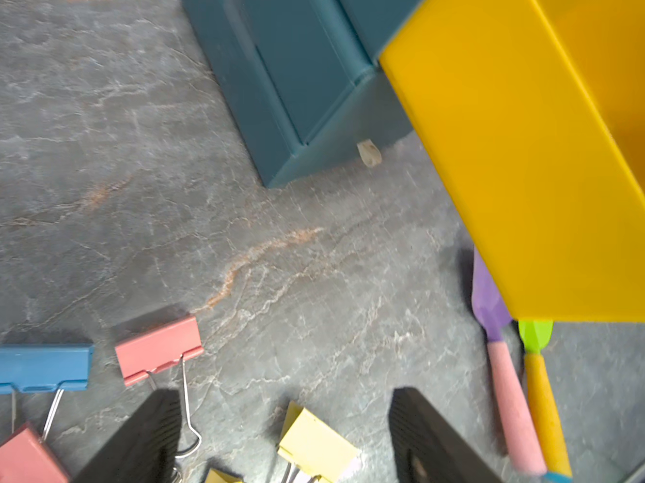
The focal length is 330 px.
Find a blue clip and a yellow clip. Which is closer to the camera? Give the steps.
Blue clip: at (25, 368), depth ≈ 18.8 cm
Yellow clip: at (316, 449), depth ≈ 23.0 cm
Depths: 18.8 < 23.0
Answer: blue clip
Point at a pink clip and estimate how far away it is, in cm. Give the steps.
Position in the image: (148, 354)
Opposite edges: (152, 331), (167, 368)
Span in pixels = √((167 − 152)² + (368 − 331)²) = 40 px
Physical span ≈ 2.6 cm
Depth = focal length × physical span / span in pixels = 330 × 2.6 / 40 = 21.4 cm
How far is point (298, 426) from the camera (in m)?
0.228
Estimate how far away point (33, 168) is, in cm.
22.9
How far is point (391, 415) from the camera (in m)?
0.091
